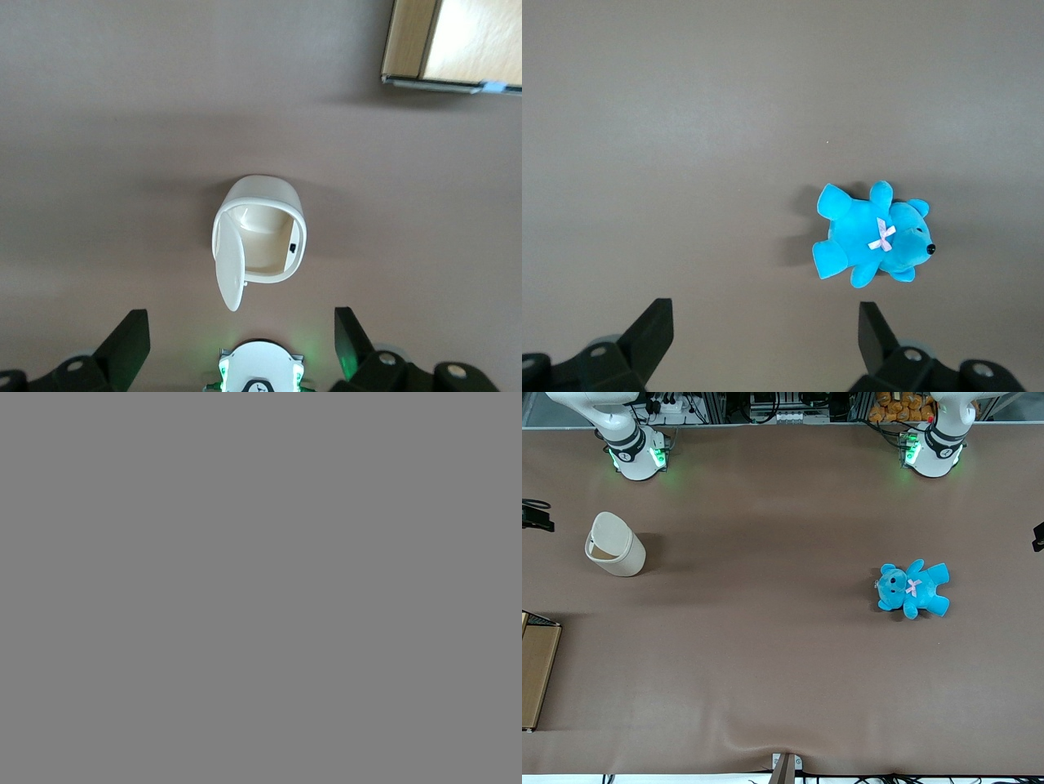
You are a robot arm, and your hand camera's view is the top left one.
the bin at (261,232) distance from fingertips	14.6in
